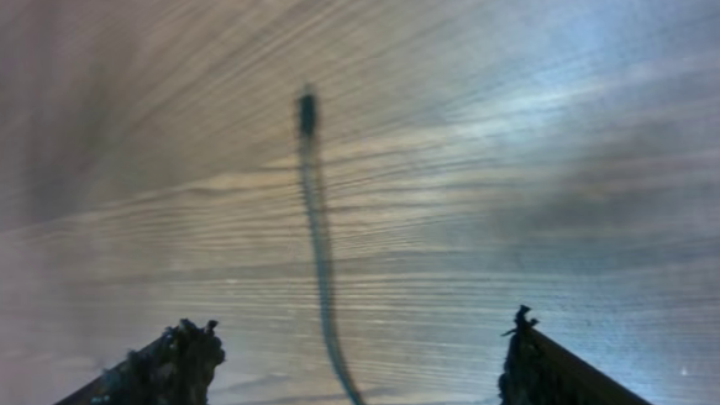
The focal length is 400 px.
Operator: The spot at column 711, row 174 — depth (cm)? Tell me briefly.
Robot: It's 16.7 centimeters away.
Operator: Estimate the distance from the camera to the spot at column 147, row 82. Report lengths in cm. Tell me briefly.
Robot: The depth is 32.6 centimeters.
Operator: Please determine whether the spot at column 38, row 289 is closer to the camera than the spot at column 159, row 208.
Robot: No.
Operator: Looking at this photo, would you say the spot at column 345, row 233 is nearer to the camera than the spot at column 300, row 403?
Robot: Yes.
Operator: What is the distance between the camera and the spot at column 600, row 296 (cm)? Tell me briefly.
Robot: 19.6 centimeters.
